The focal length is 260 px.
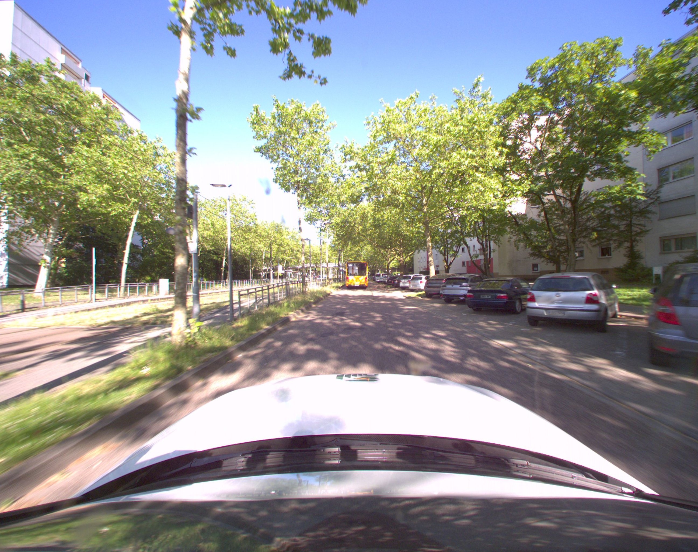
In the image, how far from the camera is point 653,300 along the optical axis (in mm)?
3923

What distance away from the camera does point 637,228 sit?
75.0ft

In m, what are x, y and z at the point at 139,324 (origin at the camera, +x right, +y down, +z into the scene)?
(-7.12, 1.63, 8.67)

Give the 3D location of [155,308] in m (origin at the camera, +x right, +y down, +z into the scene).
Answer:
(-9.35, 1.56, 12.31)

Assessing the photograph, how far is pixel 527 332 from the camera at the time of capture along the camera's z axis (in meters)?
6.47

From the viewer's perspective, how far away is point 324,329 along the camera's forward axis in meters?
7.50

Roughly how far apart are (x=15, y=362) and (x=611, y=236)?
33.6 meters

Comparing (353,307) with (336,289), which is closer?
(353,307)

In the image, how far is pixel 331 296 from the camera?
776 inches

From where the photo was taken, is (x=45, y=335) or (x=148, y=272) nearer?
(x=45, y=335)

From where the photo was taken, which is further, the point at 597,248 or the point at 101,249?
the point at 101,249

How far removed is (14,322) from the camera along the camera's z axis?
930 centimetres

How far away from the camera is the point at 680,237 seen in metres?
20.4

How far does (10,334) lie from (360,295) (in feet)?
54.2

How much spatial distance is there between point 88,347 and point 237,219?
24.8 metres

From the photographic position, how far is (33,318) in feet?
32.8

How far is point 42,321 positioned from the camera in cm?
948

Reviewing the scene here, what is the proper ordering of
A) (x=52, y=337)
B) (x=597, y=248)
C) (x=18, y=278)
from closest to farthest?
1. (x=52, y=337)
2. (x=597, y=248)
3. (x=18, y=278)

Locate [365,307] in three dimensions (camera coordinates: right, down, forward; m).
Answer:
(0.56, 1.57, 12.49)

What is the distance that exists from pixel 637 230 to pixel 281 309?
31.0m

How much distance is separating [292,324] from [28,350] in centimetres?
575

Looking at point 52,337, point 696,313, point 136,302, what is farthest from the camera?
point 136,302

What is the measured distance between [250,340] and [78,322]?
7.90 metres
